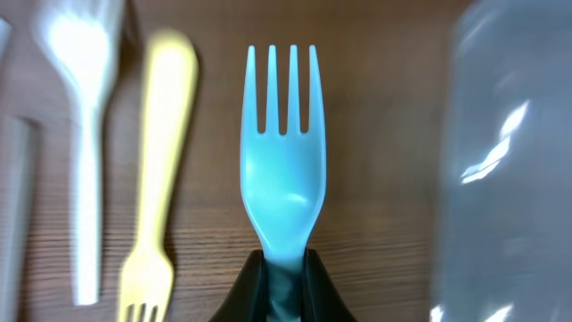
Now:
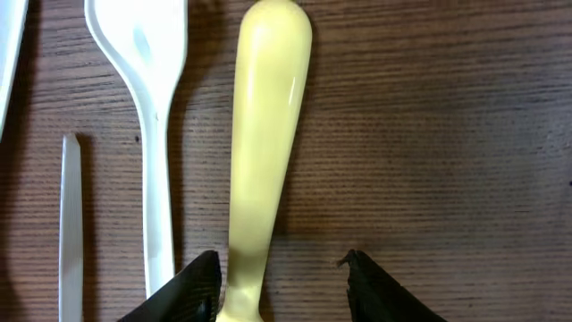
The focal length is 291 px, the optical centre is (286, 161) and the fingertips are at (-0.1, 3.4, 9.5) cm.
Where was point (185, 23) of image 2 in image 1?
[111, 45]
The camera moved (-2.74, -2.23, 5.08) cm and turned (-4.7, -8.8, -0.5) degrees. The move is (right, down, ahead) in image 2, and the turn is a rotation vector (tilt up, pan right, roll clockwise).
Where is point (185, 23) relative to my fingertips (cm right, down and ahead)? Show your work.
Match in image 1: (111, 45)
Lens distortion: small, but the point shifts too little to triangulate reliably
Depth by eye ≈ 8.8 cm
Right of the camera = (x - centre x) * depth / focal length = (185 - 286) * 8.8 / 291 = -3.1 cm
Down from the camera = (y - centre y) * depth / focal length = (23 - 161) * 8.8 / 291 = -4.2 cm
Offset = (right, down, depth) - fingertips = (-3.1, -4.2, 8.8) - (-0.1, 3.4, 9.5) = (-3.0, -7.6, -0.7) cm
Between the fingers? no
